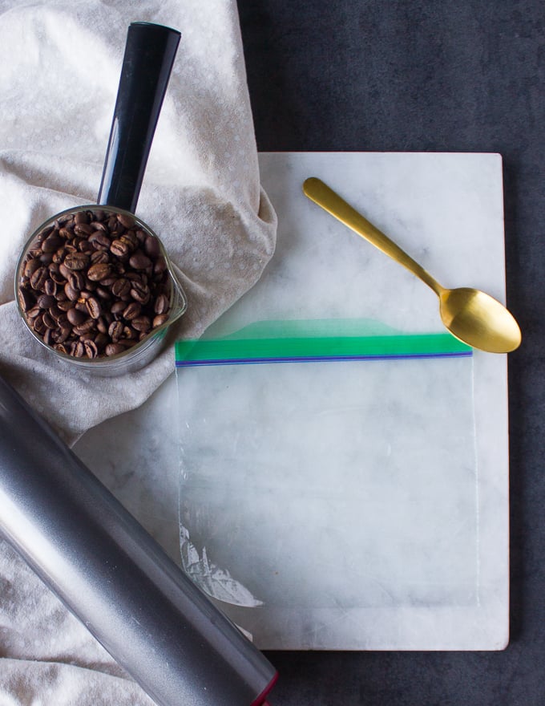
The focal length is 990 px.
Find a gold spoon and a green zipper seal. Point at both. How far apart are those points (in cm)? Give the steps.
Gold spoon: at (454, 303), depth: about 60.1 cm
Green zipper seal: at (315, 344), depth: about 60.1 cm
Offset in the image plane: about 8.8 cm
Depth offset = 60.1 - 60.1 = 0.0 cm
Distance = sqrt(offset in the image plane^2 + depth offset^2) = sqrt(8.8^2 + 0.0^2) = 8.8 cm
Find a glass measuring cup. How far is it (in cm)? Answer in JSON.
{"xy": [109, 239], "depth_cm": 51.4}
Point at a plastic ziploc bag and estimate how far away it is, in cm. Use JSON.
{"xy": [328, 467], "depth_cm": 59.4}
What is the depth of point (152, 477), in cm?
59.4
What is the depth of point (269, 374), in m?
0.599
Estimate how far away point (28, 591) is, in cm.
55.9
